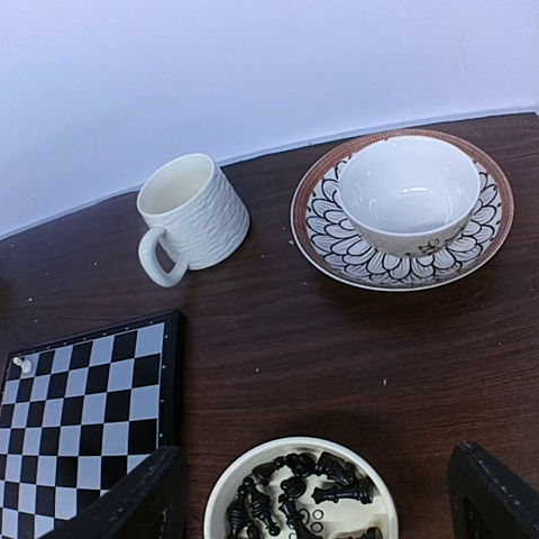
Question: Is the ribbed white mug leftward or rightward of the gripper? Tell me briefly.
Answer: Left, I think.

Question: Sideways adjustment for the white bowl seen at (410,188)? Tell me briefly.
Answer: My estimate is 8.8 centimetres to the right.

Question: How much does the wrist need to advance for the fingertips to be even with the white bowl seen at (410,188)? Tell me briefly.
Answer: Around 27.7 centimetres to go.

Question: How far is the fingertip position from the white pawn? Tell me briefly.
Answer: Roughly 44.8 centimetres.

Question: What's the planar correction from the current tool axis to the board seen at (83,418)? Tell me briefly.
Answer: Go 22.2 centimetres to the left and 16.8 centimetres down.

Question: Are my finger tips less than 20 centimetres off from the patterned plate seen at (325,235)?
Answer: no

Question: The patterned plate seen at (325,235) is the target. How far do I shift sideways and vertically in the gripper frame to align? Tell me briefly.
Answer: Shift 1.0 centimetres to the right and 3.0 centimetres down.

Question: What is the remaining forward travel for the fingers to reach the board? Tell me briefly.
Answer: 15.5 centimetres more.

